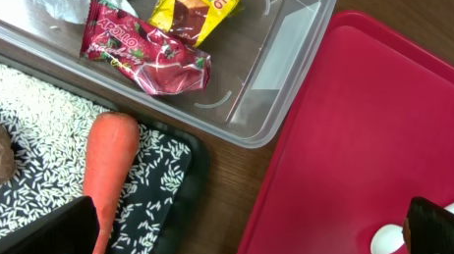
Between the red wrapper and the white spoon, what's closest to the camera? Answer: the red wrapper
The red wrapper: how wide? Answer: approximately 4.9 centimeters
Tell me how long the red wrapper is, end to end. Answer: approximately 10.6 centimeters
